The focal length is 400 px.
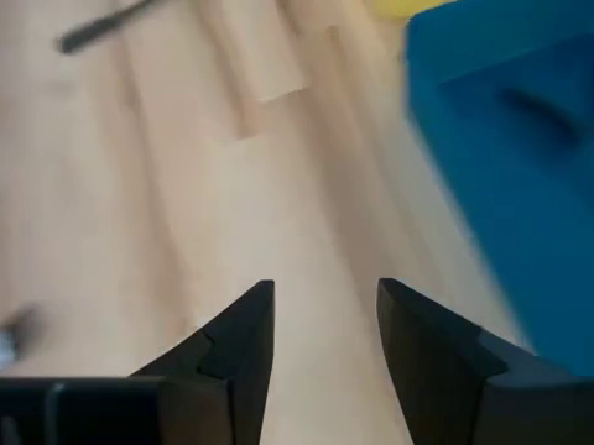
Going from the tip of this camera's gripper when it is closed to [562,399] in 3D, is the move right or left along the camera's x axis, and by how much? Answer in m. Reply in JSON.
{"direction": "right", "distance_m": 0.020}

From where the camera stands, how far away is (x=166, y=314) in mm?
266

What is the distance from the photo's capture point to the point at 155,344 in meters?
0.260

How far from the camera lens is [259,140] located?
0.305m

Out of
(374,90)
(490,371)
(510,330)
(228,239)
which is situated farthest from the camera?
(374,90)

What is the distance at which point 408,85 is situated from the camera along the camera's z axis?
0.899 feet

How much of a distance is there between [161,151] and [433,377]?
0.283 metres

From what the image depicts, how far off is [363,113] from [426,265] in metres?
0.124

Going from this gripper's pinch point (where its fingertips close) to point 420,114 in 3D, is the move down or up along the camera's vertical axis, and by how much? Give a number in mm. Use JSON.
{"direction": "up", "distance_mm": 93}

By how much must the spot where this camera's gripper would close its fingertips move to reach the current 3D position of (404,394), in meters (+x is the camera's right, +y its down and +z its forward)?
(0.014, 0.019, -0.021)

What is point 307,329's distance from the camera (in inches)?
10.02

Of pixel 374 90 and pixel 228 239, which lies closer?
pixel 228 239

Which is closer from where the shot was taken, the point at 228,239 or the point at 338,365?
the point at 338,365

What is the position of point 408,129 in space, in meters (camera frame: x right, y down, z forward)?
(0.082, -0.069, 0.296)

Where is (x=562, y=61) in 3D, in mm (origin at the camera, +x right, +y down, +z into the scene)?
(200, -122, 301)

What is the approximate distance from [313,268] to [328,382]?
0.071 meters

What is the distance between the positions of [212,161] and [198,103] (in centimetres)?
5.6

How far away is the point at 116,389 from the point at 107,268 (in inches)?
10.80

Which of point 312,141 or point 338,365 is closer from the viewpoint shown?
point 338,365

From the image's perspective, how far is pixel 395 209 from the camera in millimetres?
276

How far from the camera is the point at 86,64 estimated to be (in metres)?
0.349

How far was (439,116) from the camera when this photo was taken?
0.795ft

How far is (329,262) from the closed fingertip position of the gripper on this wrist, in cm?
15.9

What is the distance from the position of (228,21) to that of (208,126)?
0.106 metres

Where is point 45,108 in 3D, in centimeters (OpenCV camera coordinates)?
(-21.4, -9.7, 33.7)

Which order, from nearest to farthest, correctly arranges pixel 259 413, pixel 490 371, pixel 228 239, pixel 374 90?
pixel 490 371, pixel 259 413, pixel 228 239, pixel 374 90

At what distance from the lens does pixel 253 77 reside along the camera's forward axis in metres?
0.326
